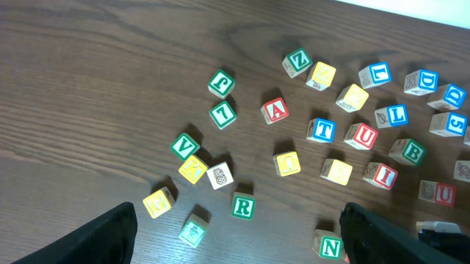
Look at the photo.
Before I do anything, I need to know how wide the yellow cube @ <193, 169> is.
3.0 cm
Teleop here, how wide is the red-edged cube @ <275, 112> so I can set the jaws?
3.5 cm
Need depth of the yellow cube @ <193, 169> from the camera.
33.5 cm
